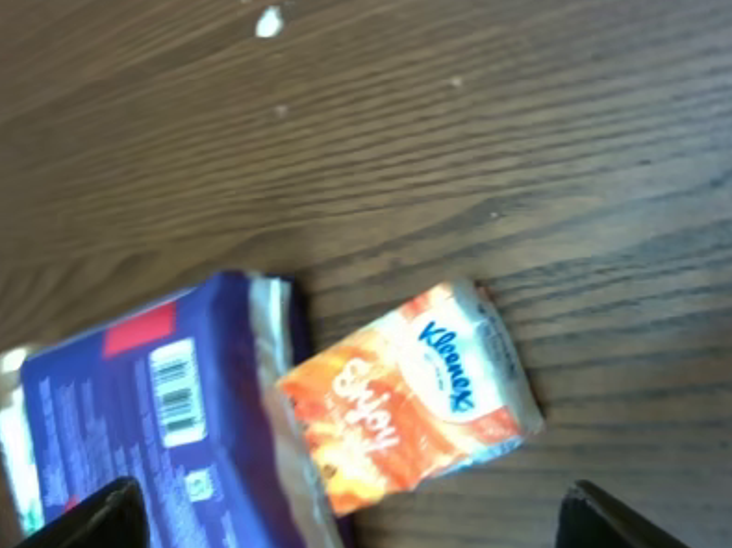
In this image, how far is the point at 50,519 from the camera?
23.2cm

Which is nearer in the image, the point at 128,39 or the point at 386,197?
the point at 386,197

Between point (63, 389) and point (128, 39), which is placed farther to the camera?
point (128, 39)

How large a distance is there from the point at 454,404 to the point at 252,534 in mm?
74

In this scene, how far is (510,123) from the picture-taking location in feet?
0.647

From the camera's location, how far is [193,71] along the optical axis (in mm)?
270

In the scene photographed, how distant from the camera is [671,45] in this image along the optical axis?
0.174m

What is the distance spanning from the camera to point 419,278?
214 mm

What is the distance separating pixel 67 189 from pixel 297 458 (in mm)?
209

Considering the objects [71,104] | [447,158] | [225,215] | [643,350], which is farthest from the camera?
[71,104]

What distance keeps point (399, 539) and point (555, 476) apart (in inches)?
2.53

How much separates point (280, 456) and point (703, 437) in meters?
0.127

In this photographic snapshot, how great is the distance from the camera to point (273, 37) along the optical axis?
0.247 metres

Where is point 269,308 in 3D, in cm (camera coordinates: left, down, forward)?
(3.4, 1.2, 21.3)

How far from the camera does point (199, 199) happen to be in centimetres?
26.8

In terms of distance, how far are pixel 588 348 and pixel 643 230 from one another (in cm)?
3.9

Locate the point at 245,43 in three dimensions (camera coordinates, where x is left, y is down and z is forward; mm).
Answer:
(51, -97, 255)

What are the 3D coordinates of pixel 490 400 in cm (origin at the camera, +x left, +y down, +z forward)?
(-3.6, 3.7, 17.5)

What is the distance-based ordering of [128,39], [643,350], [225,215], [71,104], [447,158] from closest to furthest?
[643,350]
[447,158]
[225,215]
[128,39]
[71,104]

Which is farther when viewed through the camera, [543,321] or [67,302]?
[67,302]

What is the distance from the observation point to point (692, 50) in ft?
0.562

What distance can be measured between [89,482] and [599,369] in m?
0.183

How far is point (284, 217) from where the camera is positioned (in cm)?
24.4
